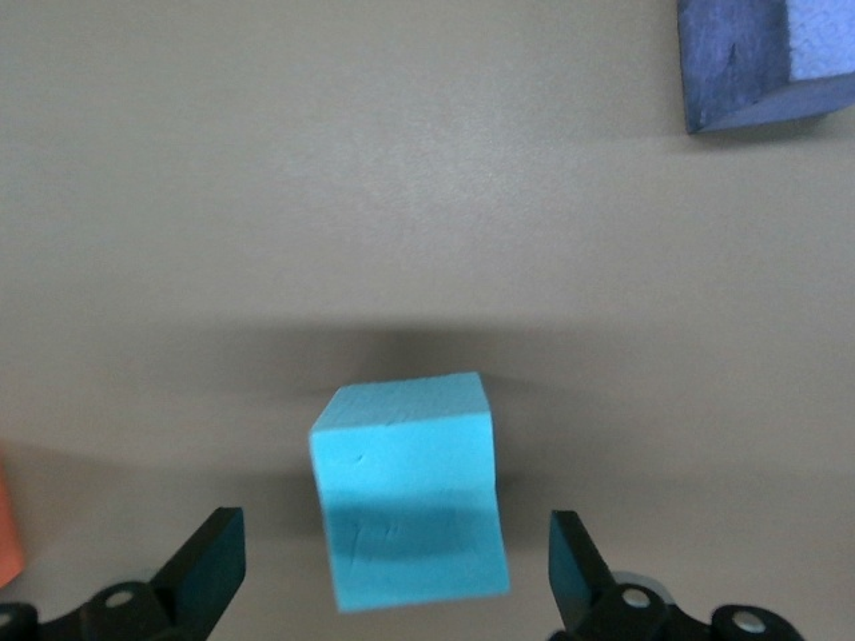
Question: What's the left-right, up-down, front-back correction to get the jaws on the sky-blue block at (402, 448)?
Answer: 0.1 cm to the right; 2.4 cm up; 0.0 cm forward.

